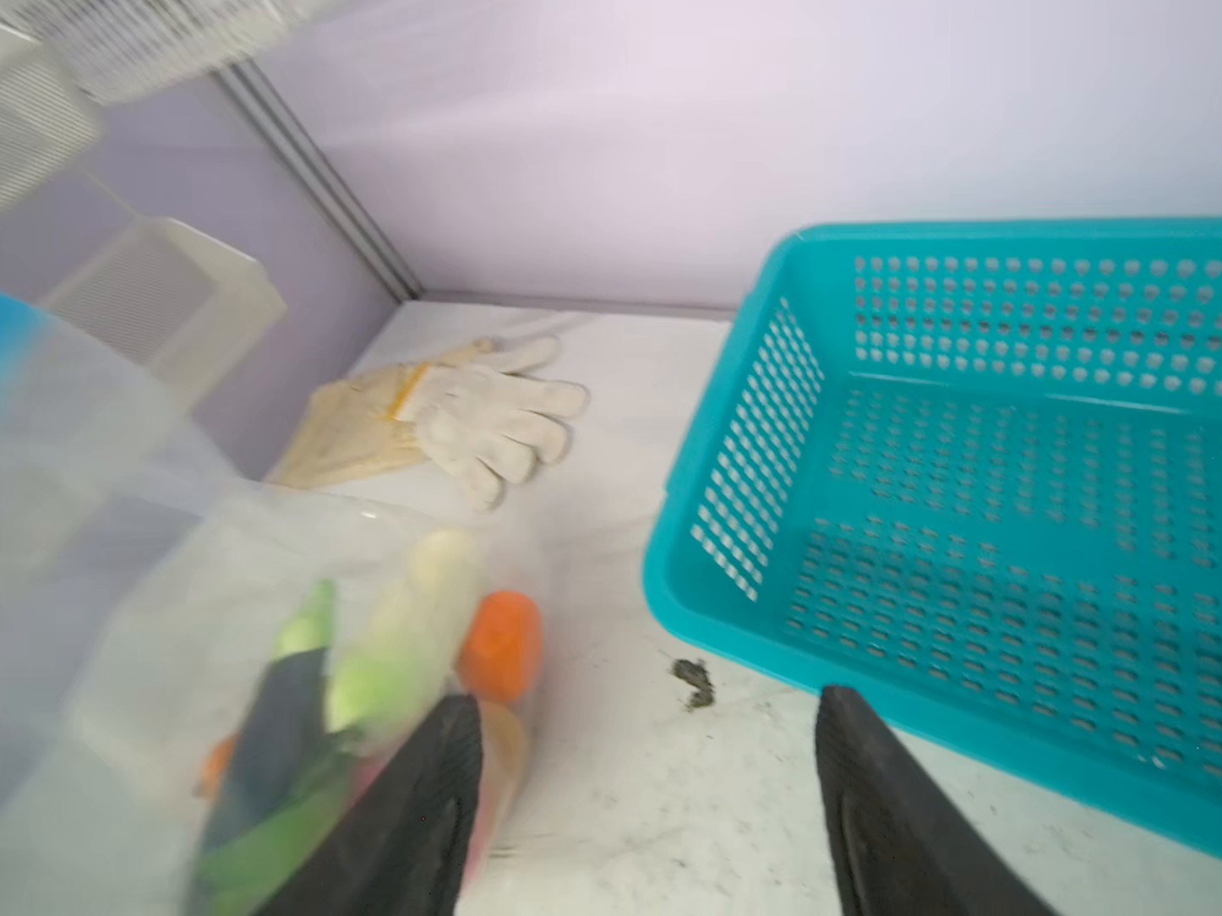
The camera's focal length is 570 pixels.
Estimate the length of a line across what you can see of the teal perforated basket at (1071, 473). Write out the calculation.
Real span ≈ 25.4 cm
Edges: (1052, 222), (1052, 787)
Span in the image = 787 - 222 = 565 px
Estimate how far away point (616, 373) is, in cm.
51.6
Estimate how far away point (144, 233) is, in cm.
51.8
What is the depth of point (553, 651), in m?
0.380
